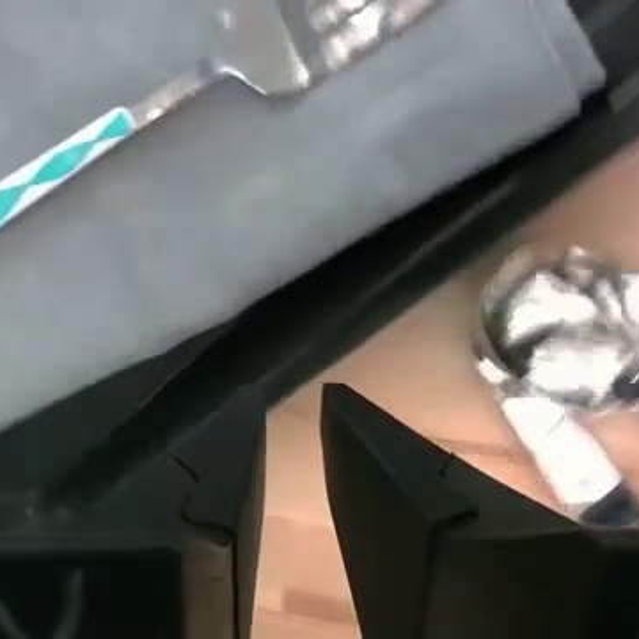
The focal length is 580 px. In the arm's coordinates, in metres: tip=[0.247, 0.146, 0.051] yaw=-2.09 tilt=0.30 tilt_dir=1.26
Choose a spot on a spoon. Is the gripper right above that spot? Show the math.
Spoon: pixel (570, 338)
Spot straight below the gripper: (347, 301)
Gap right in the picture ≈ 0.059 m
Gap up in the picture ≈ -0.007 m
Picture right, in the arm's axes = (cos(yaw), sin(yaw)) = (cos(-2.09), sin(-2.09)) = (-0.496, -0.868)
Picture up, in the arm's axes = (-sin(yaw), cos(yaw)) = (0.868, -0.496)
Move = gap right * picture right + gap up * picture up = 0.059 * (-0.496, -0.868) + (-0.007) * (0.868, -0.496) = (-0.035, -0.048) m
Goal = tip + move = (0.247, 0.146) + (-0.035, -0.048) = (0.212, 0.098) m
Distance to move = sqrt((-0.035)^2 + (-0.048)^2) = 0.059 m
Lined up (within 0.02 m)? 0.059 >= 0.02, so no
